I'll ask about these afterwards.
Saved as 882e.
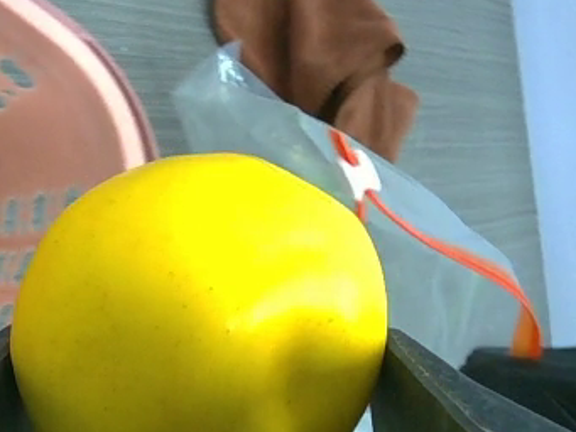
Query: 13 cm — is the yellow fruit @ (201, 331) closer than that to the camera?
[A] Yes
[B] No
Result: A
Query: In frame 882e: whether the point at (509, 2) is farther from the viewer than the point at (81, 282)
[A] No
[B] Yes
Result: B
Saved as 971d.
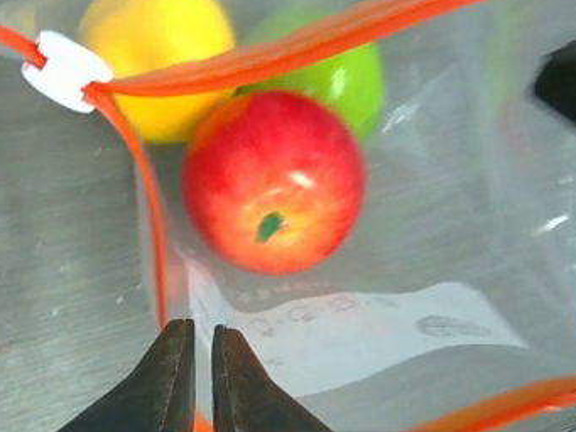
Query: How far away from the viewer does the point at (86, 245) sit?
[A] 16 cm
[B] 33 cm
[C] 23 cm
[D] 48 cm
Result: B
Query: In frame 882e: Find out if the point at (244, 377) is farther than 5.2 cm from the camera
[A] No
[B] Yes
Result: B
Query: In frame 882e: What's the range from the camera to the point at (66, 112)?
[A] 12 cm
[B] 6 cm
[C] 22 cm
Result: C
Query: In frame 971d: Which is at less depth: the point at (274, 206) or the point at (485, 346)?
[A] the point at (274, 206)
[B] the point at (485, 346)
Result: A
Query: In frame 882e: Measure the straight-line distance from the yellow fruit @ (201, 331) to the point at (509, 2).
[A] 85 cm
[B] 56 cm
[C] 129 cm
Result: A
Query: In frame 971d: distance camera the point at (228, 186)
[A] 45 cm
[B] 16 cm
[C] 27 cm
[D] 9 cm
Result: C
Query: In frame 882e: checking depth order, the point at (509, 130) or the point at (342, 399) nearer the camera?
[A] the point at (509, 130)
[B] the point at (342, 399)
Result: B
